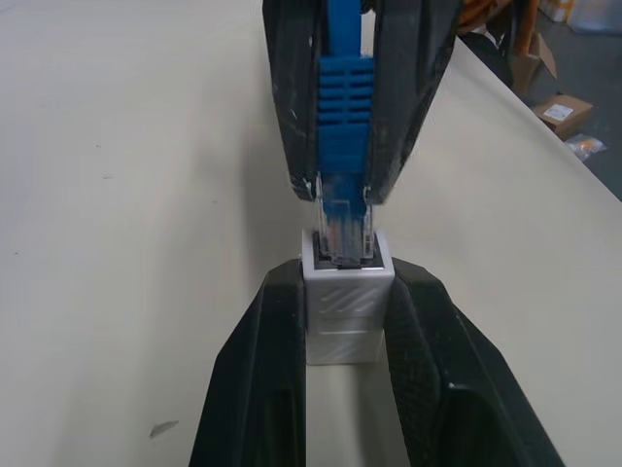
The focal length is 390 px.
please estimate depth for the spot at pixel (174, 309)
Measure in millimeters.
It's 121 mm away.

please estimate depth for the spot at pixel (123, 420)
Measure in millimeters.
It's 99 mm away.

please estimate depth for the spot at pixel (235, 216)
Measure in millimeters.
It's 154 mm away.

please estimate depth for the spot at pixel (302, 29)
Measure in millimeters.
It's 65 mm away.

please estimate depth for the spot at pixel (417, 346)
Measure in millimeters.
It's 68 mm away.

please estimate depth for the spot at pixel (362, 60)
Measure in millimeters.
It's 65 mm away.

